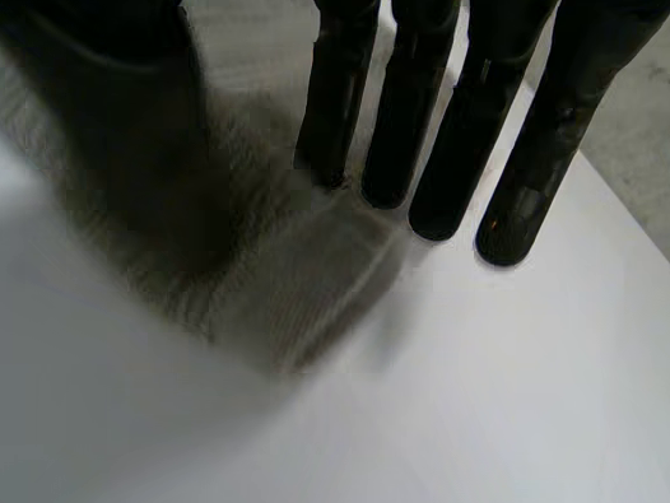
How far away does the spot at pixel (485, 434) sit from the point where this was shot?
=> about 0.197 m
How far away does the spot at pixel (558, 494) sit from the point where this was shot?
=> about 0.210 m
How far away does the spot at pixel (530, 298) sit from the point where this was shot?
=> about 0.263 m
